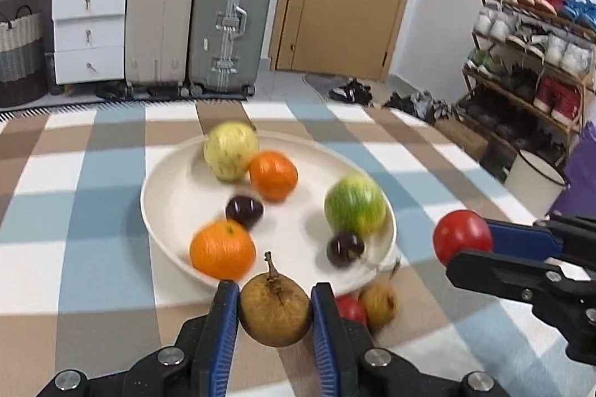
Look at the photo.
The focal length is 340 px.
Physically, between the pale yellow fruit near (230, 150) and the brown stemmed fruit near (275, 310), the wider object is the pale yellow fruit.
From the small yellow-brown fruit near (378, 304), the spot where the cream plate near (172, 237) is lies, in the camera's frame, 16 centimeters left, 4 centimeters up and 4 centimeters forward.
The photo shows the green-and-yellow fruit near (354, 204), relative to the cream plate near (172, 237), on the right.
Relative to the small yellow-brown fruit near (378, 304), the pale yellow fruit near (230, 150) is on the left in the image.
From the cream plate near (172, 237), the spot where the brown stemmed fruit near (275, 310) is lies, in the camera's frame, 8 centimeters right, 1 centimeter down and 15 centimeters back.
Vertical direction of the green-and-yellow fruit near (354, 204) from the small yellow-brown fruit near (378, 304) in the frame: up
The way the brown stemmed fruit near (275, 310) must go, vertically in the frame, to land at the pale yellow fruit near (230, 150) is up.
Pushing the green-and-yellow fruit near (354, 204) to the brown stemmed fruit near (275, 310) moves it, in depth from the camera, closer
